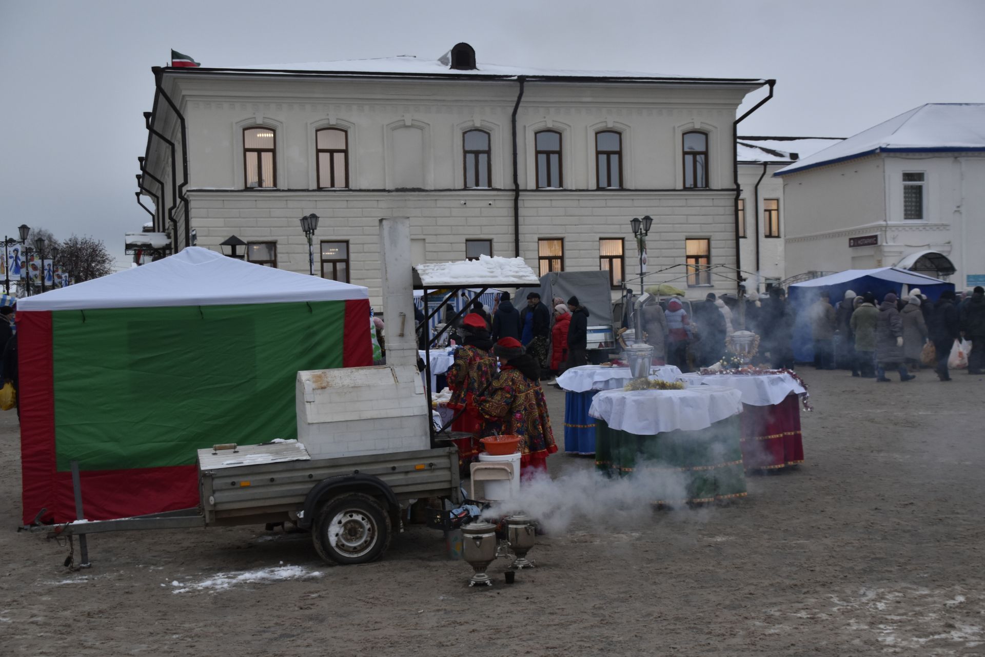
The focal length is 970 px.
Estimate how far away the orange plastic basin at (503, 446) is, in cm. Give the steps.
Edge pixels: (480, 441), (520, 438)
True span ≈ 30.9 cm
Span in the image = √((520 - 480)² + (441 - 438)²) = 40 px
Distance from the camera = focal length · true span / span in the image = 970 · 30.9 / 40 = 749.3 cm
